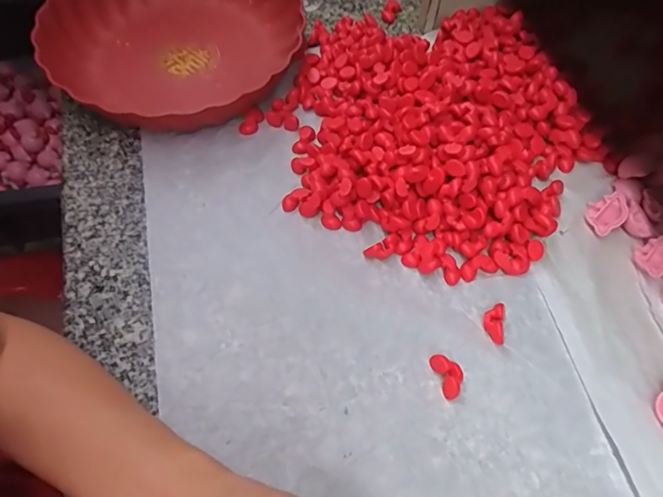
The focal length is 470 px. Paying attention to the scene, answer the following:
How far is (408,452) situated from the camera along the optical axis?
31.6cm

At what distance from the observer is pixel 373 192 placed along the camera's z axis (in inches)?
15.58

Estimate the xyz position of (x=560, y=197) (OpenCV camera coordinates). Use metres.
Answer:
(0.193, -0.043, 0.399)

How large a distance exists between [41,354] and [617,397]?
385 mm

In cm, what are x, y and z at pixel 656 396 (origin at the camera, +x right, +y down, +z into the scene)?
(22.1, 10.1, 32.2)

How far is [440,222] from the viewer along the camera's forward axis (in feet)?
1.29

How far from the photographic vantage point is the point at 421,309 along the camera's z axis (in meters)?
0.36

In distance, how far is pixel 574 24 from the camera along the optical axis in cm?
50.6

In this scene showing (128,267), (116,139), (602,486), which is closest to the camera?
(602,486)

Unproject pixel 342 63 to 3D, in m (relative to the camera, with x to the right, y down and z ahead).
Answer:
(0.011, -0.183, 0.468)

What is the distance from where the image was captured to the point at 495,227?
379 millimetres

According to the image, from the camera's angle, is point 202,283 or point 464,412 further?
point 202,283

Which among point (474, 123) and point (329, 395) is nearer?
point (329, 395)

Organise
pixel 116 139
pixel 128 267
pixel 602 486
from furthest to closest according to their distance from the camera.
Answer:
pixel 116 139, pixel 128 267, pixel 602 486

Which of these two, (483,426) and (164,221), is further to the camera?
(164,221)

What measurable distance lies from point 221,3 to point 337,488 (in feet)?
1.65

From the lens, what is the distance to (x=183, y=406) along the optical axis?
0.33 metres

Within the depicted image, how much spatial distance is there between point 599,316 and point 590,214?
0.279 feet

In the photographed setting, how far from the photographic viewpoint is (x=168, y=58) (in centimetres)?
48.6

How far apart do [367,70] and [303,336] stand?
0.27 meters

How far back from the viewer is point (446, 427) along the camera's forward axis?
32.8 cm

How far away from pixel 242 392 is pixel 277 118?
25.6 cm

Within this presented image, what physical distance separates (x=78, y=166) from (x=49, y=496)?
27.3cm
